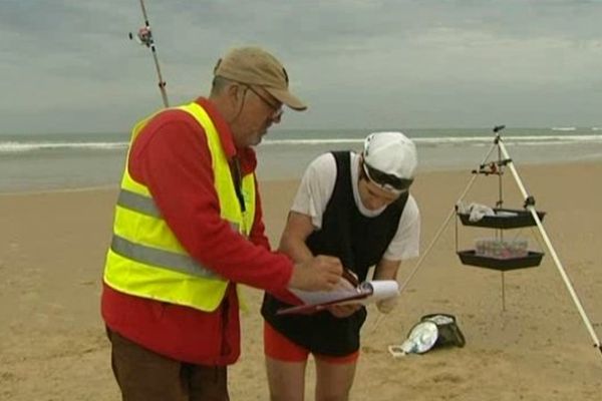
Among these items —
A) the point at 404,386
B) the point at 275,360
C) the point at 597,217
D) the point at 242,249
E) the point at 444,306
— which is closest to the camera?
the point at 242,249

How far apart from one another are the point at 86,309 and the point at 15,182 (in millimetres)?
12650

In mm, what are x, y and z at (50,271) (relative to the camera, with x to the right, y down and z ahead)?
(-2548, 720, 8953)

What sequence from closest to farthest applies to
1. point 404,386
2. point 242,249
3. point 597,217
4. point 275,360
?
point 242,249, point 275,360, point 404,386, point 597,217

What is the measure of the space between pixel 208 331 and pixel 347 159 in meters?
1.07

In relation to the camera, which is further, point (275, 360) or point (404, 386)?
point (404, 386)

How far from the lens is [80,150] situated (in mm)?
33688

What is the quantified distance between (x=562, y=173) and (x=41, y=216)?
11.8m

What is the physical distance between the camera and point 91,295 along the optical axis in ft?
26.1

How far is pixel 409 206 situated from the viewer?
11.9ft

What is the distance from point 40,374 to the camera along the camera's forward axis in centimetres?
582

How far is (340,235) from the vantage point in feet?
11.5

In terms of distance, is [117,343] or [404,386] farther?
[404,386]

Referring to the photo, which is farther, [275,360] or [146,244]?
[275,360]

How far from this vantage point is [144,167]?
2465 mm

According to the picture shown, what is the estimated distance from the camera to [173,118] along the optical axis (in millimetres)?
2494

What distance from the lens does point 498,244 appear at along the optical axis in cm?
650

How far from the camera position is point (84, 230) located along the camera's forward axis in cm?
1166

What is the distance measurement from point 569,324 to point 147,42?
4.28m

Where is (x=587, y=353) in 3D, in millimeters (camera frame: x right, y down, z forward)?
(1991, 1063, 6113)

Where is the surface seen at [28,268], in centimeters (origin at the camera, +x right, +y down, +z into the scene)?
(-282, 70, 911)

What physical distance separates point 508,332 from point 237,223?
14.6ft

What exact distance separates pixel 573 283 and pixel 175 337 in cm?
625
